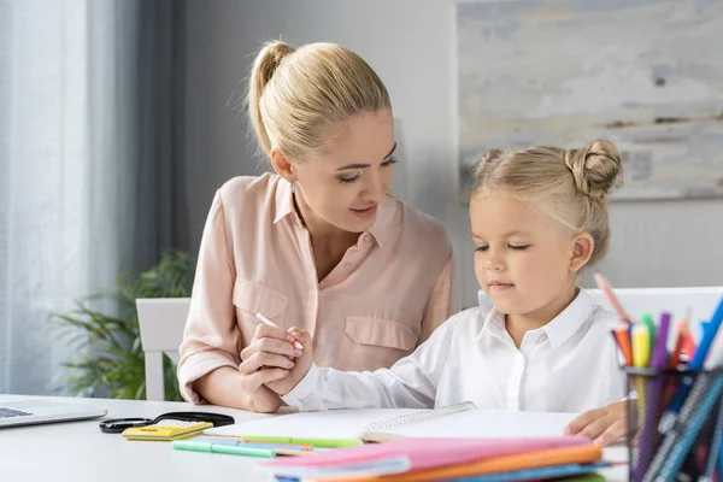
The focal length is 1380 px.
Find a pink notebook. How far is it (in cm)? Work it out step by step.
Pixel: (416, 456)
Edge pixels: (269, 468), (589, 441)
Size in the image = √((589 − 269)² + (468 − 441)²) = 321 px
Physical size ≈ 26.6 cm
Distance = focal length × physical size ÷ size in the image = 1380 × 26.6 ÷ 321 = 114.4 cm
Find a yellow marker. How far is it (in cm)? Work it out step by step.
Pixel: (641, 362)
Edge pixels: (640, 422), (641, 324)
Size in the image = √((641 − 640)² + (422 − 324)²) = 98 px
Physical size ≈ 7.6 cm
Distance = focal length × physical size ÷ size in the image = 1380 × 7.6 ÷ 98 = 107.0 cm
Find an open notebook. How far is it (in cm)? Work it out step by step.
Pixel: (404, 423)
Edge pixels: (205, 430), (574, 416)
Size in the image = √((574 − 205)² + (430 − 416)²) = 369 px
Physical size ≈ 41.6 cm
Distance = focal length × physical size ÷ size in the image = 1380 × 41.6 ÷ 369 = 155.6 cm
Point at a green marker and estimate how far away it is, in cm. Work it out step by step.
Pixel: (306, 441)
Edge pixels: (240, 438), (363, 444)
Size in the image = √((363 − 240)² + (444 − 438)²) = 123 px
Physical size ≈ 12.7 cm
Distance = focal length × physical size ÷ size in the image = 1380 × 12.7 ÷ 123 = 142.5 cm
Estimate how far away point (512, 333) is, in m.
1.882
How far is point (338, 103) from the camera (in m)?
2.008
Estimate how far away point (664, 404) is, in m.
1.086
